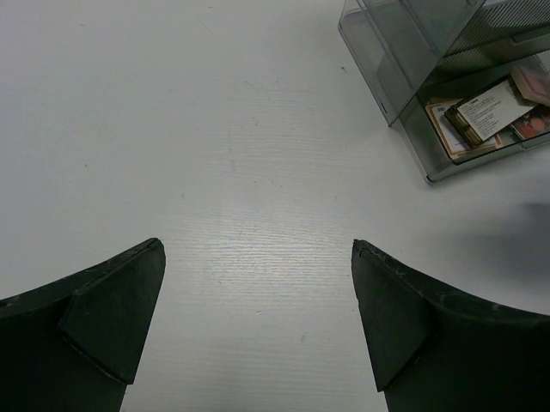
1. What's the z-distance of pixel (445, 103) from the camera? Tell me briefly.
About 38 cm from the camera.
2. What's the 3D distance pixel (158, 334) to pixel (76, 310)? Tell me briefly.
26 cm or so.
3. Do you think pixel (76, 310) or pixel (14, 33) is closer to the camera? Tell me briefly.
Pixel (76, 310), I think.
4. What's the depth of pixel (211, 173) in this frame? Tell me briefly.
It's roughly 37 cm from the lens.
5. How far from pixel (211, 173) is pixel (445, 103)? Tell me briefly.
Somewhere around 28 cm.
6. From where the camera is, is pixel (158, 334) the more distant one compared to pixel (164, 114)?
No
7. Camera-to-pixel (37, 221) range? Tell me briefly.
It's about 34 cm away.
